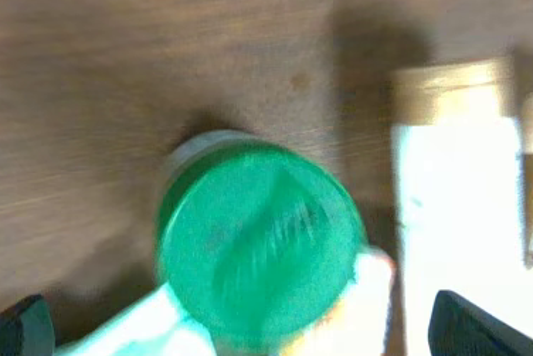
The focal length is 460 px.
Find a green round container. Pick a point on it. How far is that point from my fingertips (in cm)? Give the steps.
Where the fingertips would meet: at (238, 318), depth: about 9.5 cm
Green round container: at (260, 223), depth: about 14.1 cm
Forward = object depth - fingertip depth = 14.1 - 9.5 = 4.6 cm
Right of the fingertips: about 0.6 cm
Down from the fingertips: about -1.3 cm
Straight-line distance = sqrt(forward^2 + right^2 + down^2) = sqrt(4.6^2 + 0.6^2 + (-1.3)^2) = 4.8 cm
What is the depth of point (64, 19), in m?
0.202
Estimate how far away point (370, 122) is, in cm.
23.7
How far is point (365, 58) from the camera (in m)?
0.232
